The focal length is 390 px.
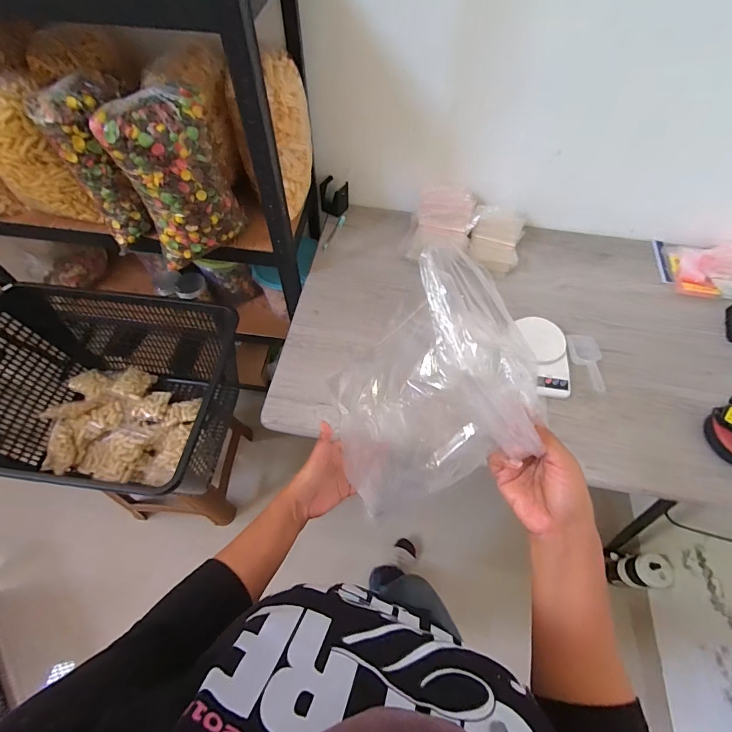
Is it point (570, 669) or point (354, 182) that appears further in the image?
point (354, 182)

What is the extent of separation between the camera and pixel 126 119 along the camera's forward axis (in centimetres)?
61.6

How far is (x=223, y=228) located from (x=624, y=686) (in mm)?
914

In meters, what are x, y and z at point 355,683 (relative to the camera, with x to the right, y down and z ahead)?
(-0.007, 0.201, 0.249)

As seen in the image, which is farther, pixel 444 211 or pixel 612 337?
pixel 444 211

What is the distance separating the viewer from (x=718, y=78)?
0.940 metres

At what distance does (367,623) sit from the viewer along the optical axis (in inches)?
11.63

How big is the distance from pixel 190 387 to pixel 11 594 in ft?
3.407

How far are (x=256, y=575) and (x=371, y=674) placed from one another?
247mm

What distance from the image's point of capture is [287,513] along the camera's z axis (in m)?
0.512

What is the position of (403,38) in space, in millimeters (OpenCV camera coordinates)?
(77, -682, 804)

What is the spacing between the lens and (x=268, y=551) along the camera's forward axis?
0.482 meters

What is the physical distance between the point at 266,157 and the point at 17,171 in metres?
0.537

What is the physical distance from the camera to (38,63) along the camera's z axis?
2.454ft

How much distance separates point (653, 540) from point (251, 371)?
1.415m

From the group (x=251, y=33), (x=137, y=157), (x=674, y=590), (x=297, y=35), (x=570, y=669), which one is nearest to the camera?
(x=570, y=669)

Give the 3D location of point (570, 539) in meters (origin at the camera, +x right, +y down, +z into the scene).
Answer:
(0.184, 0.157, 0.359)

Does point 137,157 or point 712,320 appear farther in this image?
point 712,320

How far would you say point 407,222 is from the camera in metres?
1.037

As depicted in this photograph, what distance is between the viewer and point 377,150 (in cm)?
98.1

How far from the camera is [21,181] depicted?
0.790 metres

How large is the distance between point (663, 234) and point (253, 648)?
126.3 cm

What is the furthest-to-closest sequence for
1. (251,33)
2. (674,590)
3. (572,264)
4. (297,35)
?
(674,590) > (572,264) > (297,35) > (251,33)
